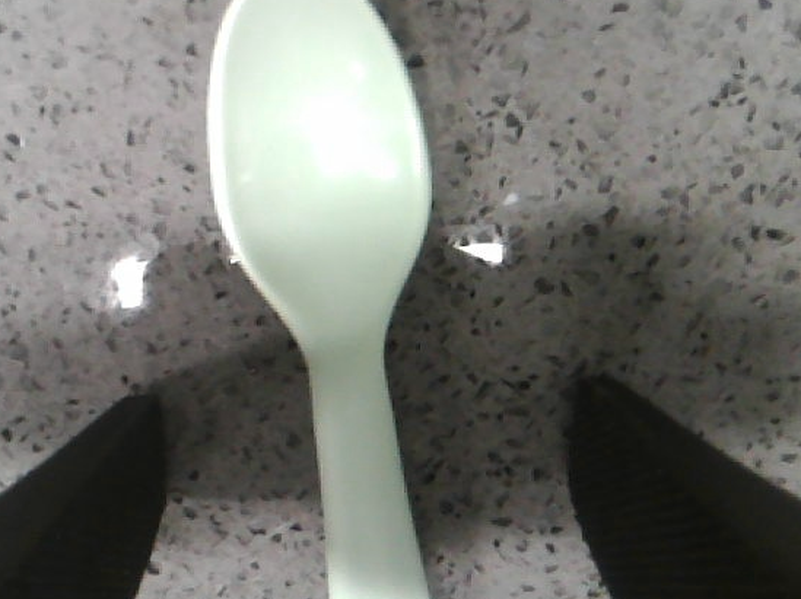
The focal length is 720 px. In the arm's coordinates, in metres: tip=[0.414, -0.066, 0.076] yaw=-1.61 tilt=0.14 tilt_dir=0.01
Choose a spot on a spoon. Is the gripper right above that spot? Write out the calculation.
Spoon: at (317, 145)
Spot straight below the gripper: (367, 430)
Gap right in the image ≈ -0.008 m
Gap up in the image ≈ 0.048 m
Image right, in the arm's axes = (cos(yaw), sin(yaw)) = (cos(-1.61), sin(-1.61)) = (-0.039, -0.999)
Image up, in the arm's axes = (-sin(yaw), cos(yaw)) = (0.999, -0.039)
Move = gap right × image right + gap up × image up = -0.008 × (-0.039, -0.999) + 0.048 × (0.999, -0.039) = (0.048, 0.006) m
Target = tip + move = (0.414, -0.066) + (0.048, 0.006) = (0.462, -0.060) m
Distance to move = √(0.048² + 0.006²) = 0.048 m
Lined up (within 0.02 m)? 0.048 ≥ 0.02, so no
